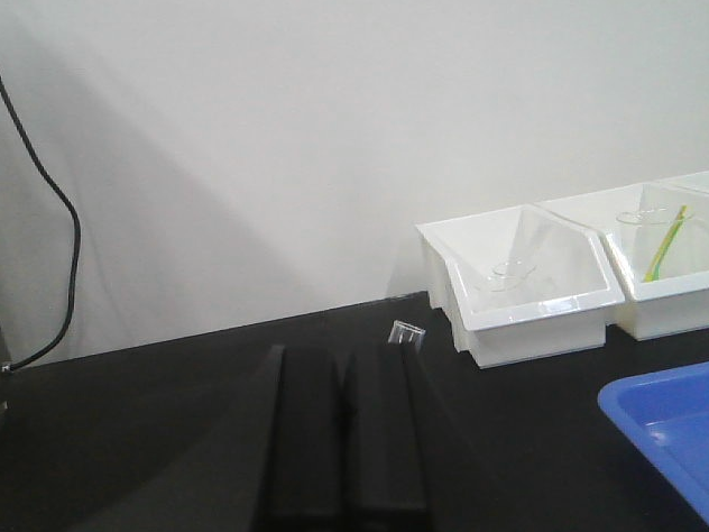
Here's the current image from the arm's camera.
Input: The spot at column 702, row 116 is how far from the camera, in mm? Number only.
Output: 784
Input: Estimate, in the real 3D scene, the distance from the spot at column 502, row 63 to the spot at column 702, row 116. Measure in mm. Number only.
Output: 299
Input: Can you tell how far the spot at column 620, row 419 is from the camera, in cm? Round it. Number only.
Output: 40
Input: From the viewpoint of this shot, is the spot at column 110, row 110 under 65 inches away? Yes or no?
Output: yes
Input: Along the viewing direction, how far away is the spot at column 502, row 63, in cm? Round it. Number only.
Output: 75
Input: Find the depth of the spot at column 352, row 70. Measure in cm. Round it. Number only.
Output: 74
